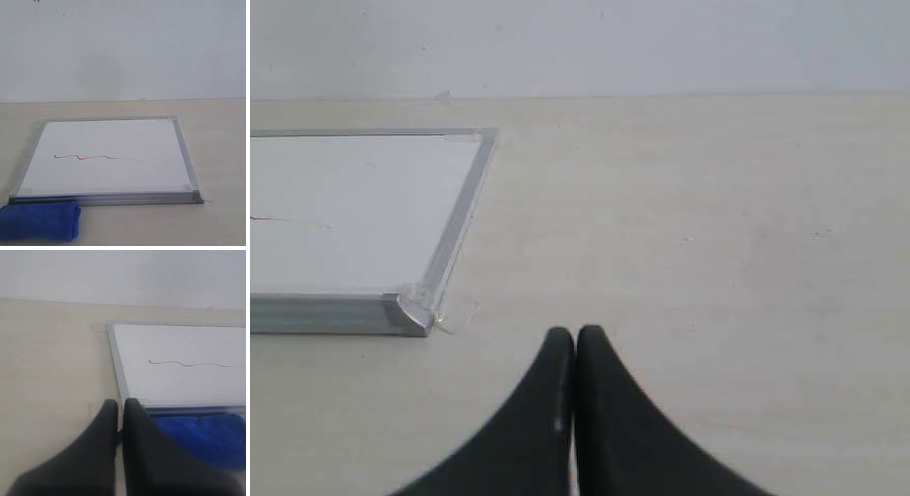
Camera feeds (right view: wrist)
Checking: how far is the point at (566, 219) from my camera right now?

around 44.9 cm

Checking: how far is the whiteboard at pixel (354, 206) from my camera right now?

around 47.8 cm

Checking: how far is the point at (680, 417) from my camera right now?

around 29.0 cm

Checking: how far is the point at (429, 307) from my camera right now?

around 35.8 cm

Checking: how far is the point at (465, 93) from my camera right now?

around 68.7 cm

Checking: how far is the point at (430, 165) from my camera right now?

around 53.6 cm

